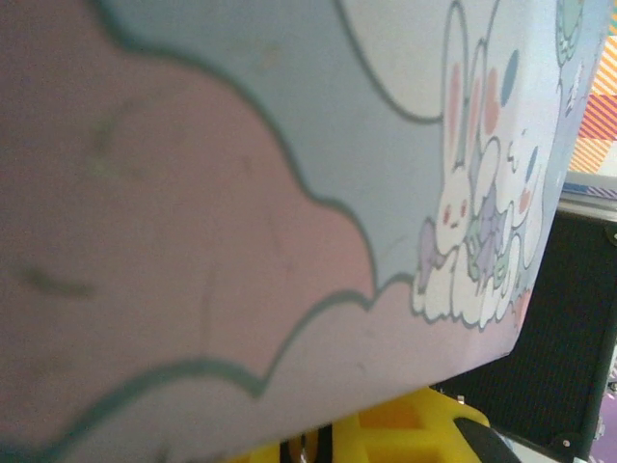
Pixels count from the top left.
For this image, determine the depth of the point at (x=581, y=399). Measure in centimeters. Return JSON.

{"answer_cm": 42.2}

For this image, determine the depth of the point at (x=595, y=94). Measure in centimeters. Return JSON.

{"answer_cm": 46.7}

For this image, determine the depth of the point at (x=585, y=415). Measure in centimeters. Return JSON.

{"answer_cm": 41.7}

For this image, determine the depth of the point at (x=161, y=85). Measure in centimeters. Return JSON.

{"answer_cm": 4.0}

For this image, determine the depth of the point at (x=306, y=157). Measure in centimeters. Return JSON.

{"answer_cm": 5.0}

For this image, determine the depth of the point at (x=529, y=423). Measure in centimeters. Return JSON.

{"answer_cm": 43.5}

